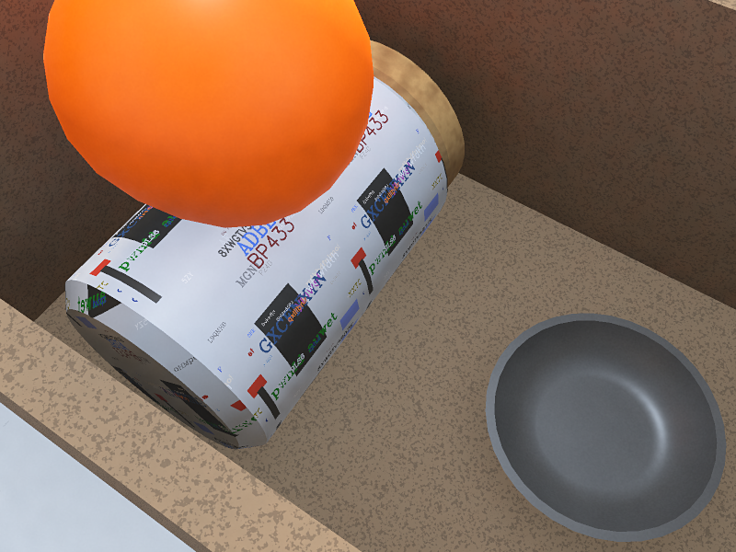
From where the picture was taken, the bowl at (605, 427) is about 0.25 m away.
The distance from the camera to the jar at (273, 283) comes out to 0.20 m.
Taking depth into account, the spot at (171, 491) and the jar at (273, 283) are 0.08 m apart.
